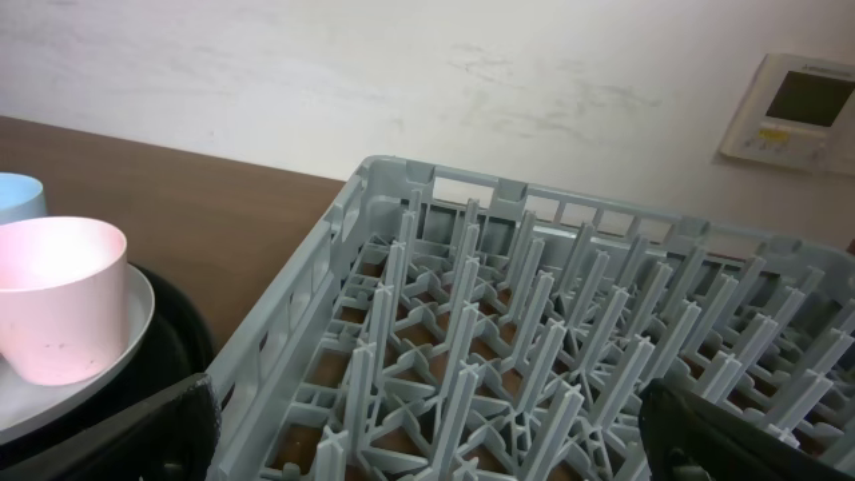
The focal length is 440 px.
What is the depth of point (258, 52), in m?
0.561
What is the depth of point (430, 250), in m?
0.473
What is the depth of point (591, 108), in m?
0.551
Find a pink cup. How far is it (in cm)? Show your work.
Position in the image: (63, 266)
Edges: (64, 218), (64, 384)
Size in the image = 384 - 218 = 166 px
Real size ≈ 10.2 cm
Depth = focal length × real size / size in the image = 440 × 10.2 / 166 = 27.0 cm
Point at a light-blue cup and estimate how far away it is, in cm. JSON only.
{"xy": [22, 191], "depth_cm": 29.3}
